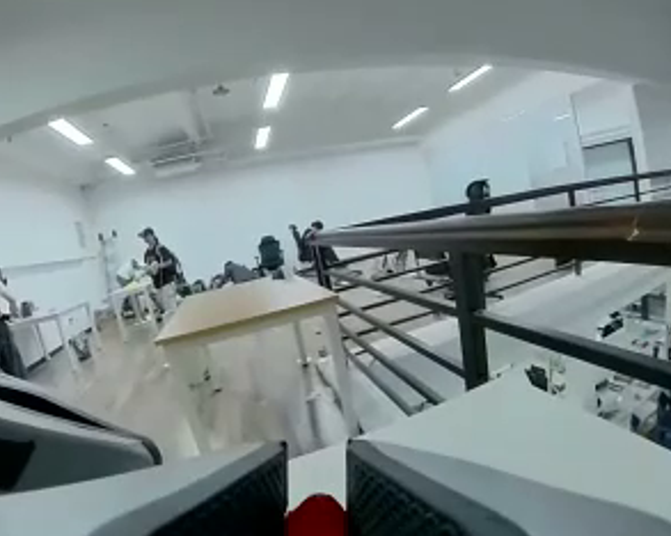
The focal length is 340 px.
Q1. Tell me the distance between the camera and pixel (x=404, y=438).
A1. The distance from the camera to pixel (x=404, y=438) comes out to 0.44 m.

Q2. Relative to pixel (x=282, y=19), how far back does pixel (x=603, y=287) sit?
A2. Relative to the camera, pixel (x=603, y=287) is deeper than pixel (x=282, y=19) by 1.03 m.

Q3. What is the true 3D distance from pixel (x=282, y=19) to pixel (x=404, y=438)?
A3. Between pixel (x=282, y=19) and pixel (x=404, y=438), the distance is 2.50 m.

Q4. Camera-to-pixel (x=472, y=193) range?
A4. The range from the camera to pixel (x=472, y=193) is 2.89 m.

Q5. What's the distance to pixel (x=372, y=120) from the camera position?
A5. The estimated depth of pixel (x=372, y=120) from the camera is 5.20 m.

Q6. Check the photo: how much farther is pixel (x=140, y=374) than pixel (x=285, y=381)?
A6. The distance from the camera to pixel (x=140, y=374) exceeds that to pixel (x=285, y=381) by 0.70 m.

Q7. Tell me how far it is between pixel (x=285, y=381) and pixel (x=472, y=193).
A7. Measured point to point, pixel (x=285, y=381) and pixel (x=472, y=193) are 2.23 m apart.

